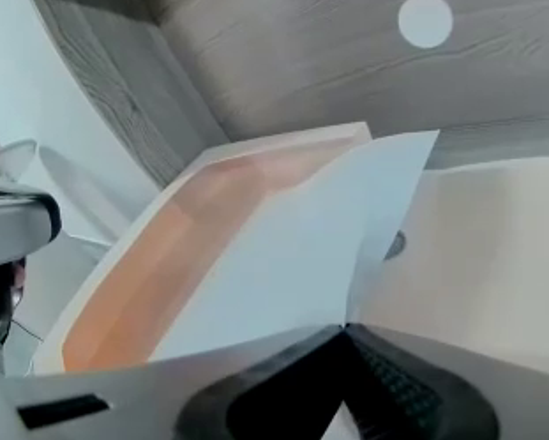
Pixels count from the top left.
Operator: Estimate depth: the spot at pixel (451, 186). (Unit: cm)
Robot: roughly 18.0 centimeters
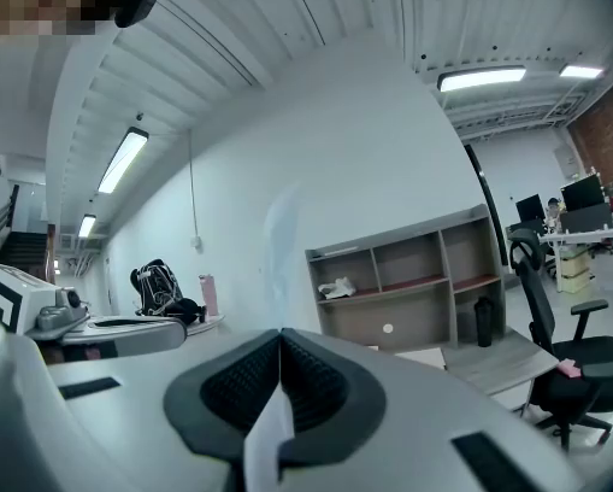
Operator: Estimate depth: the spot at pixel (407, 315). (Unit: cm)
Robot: roughly 86.2 centimeters
